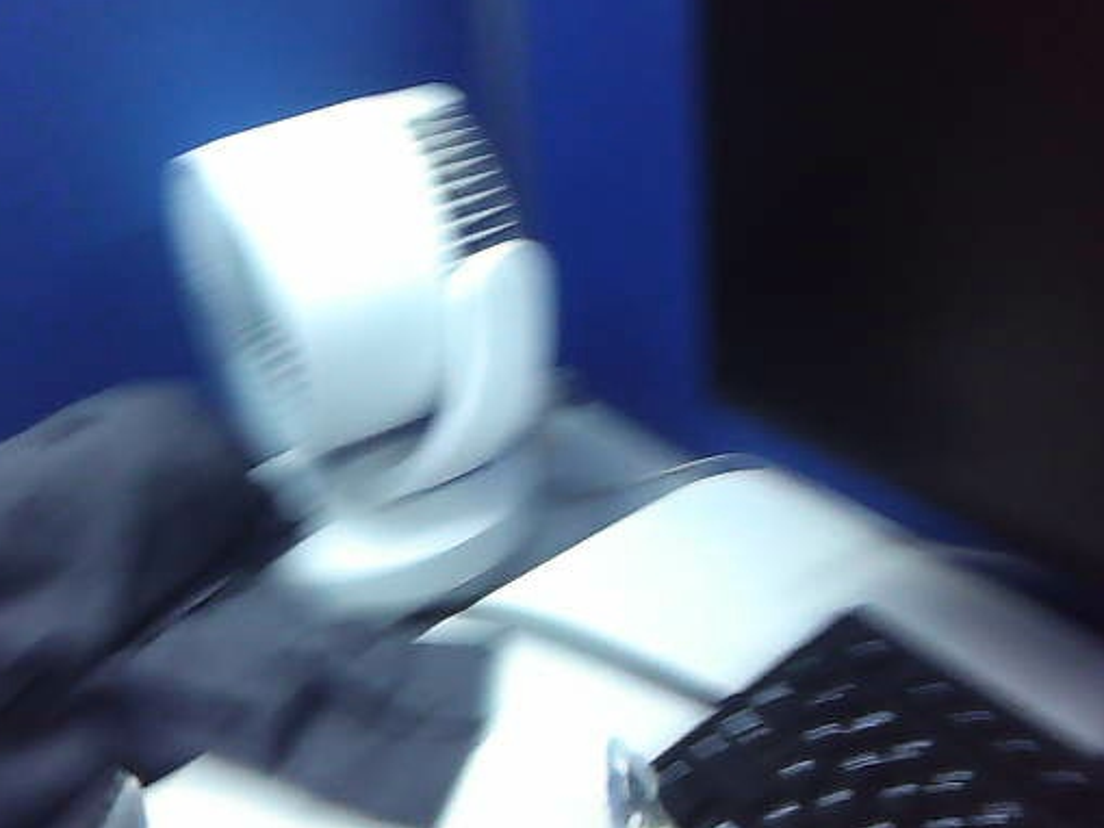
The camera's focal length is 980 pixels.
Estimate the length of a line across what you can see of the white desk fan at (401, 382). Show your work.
True span ≈ 29.2 cm
Endpoints: (312, 113), (465, 576)
Span in the image = sqrt((465 - 312)^2 + (576 - 113)^2) = 488 px
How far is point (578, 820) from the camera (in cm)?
42.7
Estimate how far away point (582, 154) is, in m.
0.725
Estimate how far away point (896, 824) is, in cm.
37.4
